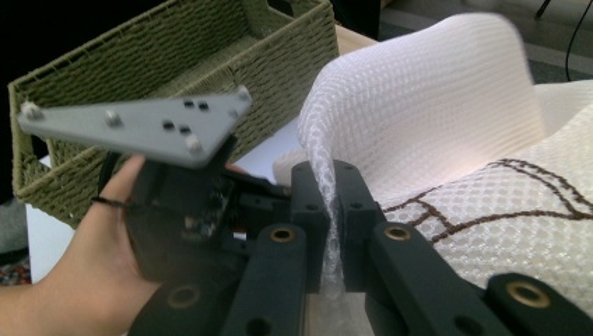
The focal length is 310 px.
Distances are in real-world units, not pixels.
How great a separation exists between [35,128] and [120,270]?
8.0 cm

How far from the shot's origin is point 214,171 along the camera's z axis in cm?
14.1

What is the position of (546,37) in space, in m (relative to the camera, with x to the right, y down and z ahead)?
(1.116, -0.581, 1.348)

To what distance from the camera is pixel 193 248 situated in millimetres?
149

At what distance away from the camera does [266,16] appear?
501mm

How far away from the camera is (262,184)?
193 mm

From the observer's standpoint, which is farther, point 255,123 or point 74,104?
point 74,104

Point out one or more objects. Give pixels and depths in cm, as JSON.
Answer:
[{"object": "woven wall", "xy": [161, 63], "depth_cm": 51.7}]

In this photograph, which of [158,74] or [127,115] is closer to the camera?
[127,115]

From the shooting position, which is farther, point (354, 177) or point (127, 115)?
point (127, 115)

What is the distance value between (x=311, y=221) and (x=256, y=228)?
11.8cm

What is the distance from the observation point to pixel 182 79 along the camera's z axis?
1.786 ft

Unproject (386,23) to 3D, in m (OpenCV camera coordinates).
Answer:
(0.507, -0.807, 1.693)

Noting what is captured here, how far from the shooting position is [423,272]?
58 millimetres

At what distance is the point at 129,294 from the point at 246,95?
0.374ft

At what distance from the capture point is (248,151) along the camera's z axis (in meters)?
0.404

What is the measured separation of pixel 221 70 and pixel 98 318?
0.249 meters

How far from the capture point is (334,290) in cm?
8.4
